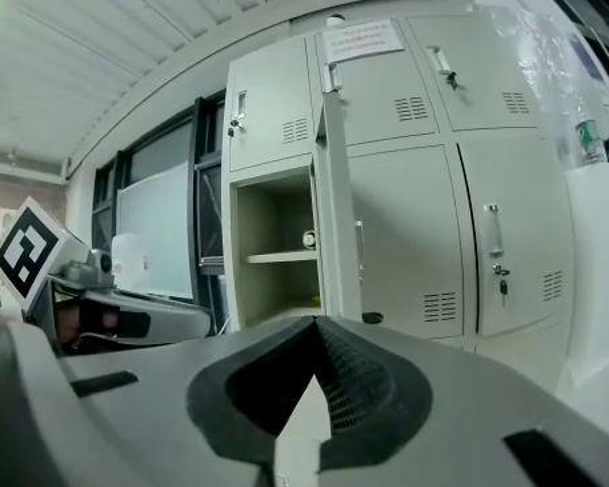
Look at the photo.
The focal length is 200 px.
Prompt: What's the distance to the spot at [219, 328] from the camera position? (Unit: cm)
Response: The camera is 163.4 cm from the spot at [219, 328].

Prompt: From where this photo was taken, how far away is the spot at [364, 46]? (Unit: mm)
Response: It's about 385 mm away.

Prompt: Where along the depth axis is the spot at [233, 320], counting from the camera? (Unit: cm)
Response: 54.7 cm or so.

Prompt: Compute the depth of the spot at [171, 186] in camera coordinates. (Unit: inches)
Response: Maybe 69.9 in.

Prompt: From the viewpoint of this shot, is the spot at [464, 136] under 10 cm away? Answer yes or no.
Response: no

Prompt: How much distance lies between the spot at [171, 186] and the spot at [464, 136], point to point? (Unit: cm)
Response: About 225.9 cm, straight-line.

